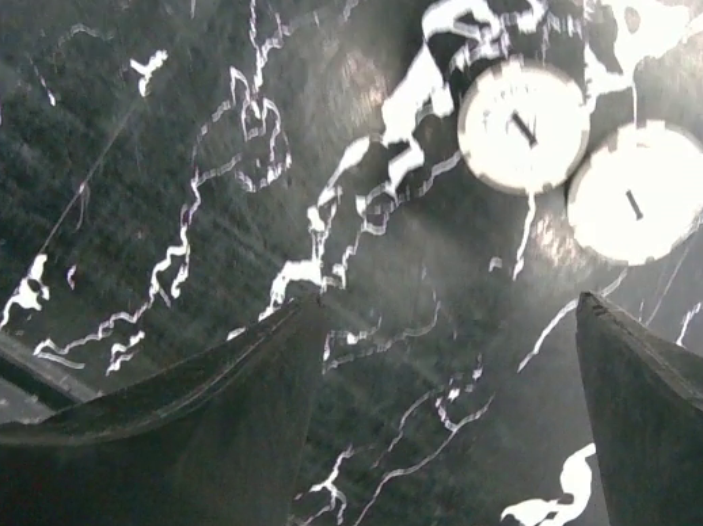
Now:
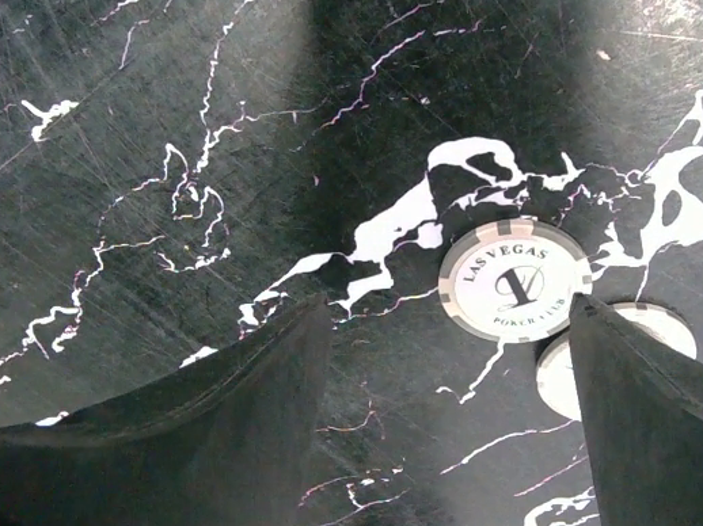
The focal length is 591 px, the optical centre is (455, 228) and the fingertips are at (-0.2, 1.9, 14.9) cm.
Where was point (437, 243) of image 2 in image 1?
[450, 108]
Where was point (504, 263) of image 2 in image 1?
[506, 108]
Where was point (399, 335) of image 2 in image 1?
[441, 211]
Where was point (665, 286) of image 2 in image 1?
[655, 100]
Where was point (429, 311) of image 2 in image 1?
[460, 177]
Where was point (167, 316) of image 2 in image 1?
[254, 238]
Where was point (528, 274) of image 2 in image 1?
[530, 113]
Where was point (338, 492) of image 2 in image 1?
[429, 414]
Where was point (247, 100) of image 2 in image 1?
[282, 19]
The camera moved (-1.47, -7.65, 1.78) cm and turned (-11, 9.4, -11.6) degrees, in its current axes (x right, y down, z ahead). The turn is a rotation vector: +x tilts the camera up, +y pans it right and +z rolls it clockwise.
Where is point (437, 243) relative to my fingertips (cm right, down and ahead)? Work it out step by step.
Same point in image 1: (450, 108)
Lens distortion: small
Without the rotation = (450, 108) rotated by (11, -9.4, 11.6) degrees = (387, -27)
Parallax in y = -27 - 243 = -270 px
Pixels from centre = -27 - 228 = -255 px
Depth = (focal length * move down - pixels from centre * move ahead) / parallax = (591 * (-7.65) - (-255) * 1.78) / (-270) = (-4521.15 - (-453.9)) / (-270) = -4067.25 / (-270) = 15.1 cm
Right of the camera = (x - centre x) * depth / focal length = (437 - 455) * 15.1 / 591 = -0.5 cm
Down from the camera = (y - centre y) * depth / focal length = (243 - 228) * 15.1 / 591 = 0.4 cm
Offset = (right, down, depth) - fingertips = (-0.5, 0.4, 15.1) - (-0.2, 1.9, 14.9) = (-0.3, -1.5, 0.2) cm
If I closed now, would that point be between the fingertips? maybe
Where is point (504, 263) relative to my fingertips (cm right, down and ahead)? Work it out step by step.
Same point in image 1: (506, 108)
Lens distortion: small
Without the rotation = (506, 108) rotated by (11, -9.4, 11.6) degrees = (446, -11)
Parallax in y = -11 - 263 = -274 px
Pixels from centre = -11 - 228 = -239 px
Depth = (focal length * move down - pixels from centre * move ahead) / parallax = (591 * (-7.65) - (-239) * 1.78) / (-274) = (-4521.15 - (-425.42)) / (-274) = -4095.73 / (-274) = 14.9 cm
Right of the camera = (x - centre x) * depth / focal length = (504 - 455) * 14.9 / 591 = 1.2 cm
Down from the camera = (y - centre y) * depth / focal length = (263 - 228) * 14.9 / 591 = 0.9 cm
Offset = (right, down, depth) - fingertips = (1.2, 0.9, 14.9) - (-0.2, 1.9, 14.9) = (1.4, -1.0, 0.0) cm
If I closed now, would that point be between the fingertips? maybe
